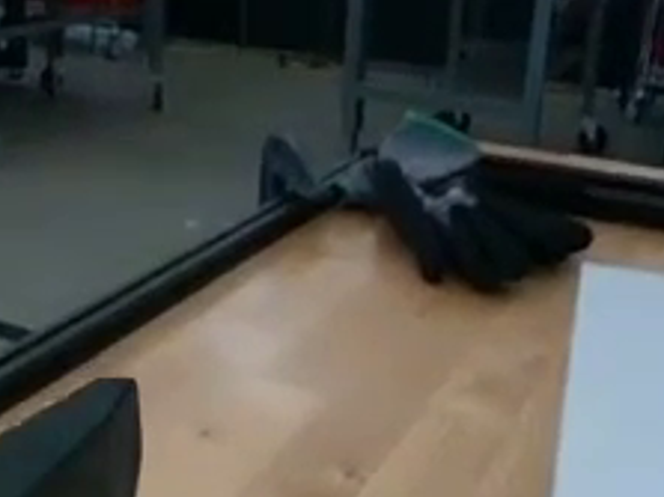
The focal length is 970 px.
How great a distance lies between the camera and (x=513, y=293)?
614 mm

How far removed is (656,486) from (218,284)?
300 mm

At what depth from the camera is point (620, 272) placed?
2.111 feet

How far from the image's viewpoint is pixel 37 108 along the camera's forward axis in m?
4.12

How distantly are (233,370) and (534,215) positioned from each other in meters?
0.26

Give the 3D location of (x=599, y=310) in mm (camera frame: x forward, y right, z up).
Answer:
(583, 162, -38)

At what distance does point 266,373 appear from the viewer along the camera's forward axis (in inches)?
19.94

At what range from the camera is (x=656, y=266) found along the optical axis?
667mm

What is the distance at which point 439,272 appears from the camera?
2.064ft

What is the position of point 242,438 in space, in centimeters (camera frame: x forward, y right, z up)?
(44.7, -4.1, -8.8)

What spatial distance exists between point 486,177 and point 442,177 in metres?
0.09

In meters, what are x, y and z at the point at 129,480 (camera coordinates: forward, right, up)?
(0.104, -0.022, -0.025)

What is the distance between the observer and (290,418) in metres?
0.47

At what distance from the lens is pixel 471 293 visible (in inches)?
24.08

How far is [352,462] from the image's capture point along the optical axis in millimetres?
431
